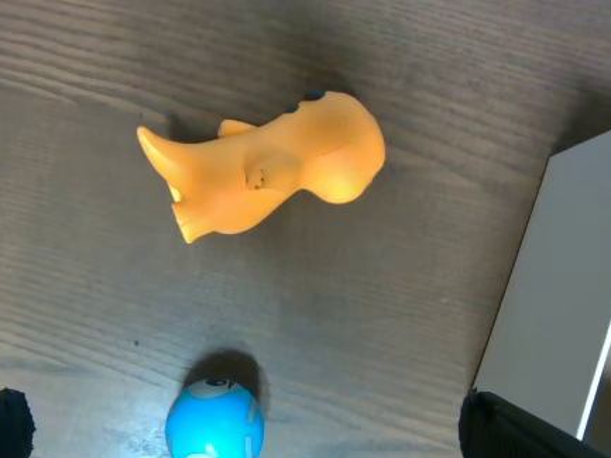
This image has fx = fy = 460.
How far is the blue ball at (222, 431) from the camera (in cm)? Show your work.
Real size: about 5.6 cm
Edges: (165, 431), (263, 431)
Size in pixels = 263 - 165 = 98 px
Depth = focal length * real size / size in pixels = 460 * 5.6 / 98 = 26.3 cm
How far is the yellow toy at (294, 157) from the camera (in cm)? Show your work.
Real size: about 13.1 cm
Edges: (168, 184), (383, 138)
Size in pixels = sqrt((383 - 168)^2 + (184 - 138)^2) = 220 px
Depth = focal length * real size / size in pixels = 460 * 13.1 / 220 = 27.4 cm
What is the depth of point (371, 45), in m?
0.334
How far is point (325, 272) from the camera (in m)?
0.319
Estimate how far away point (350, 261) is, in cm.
32.0
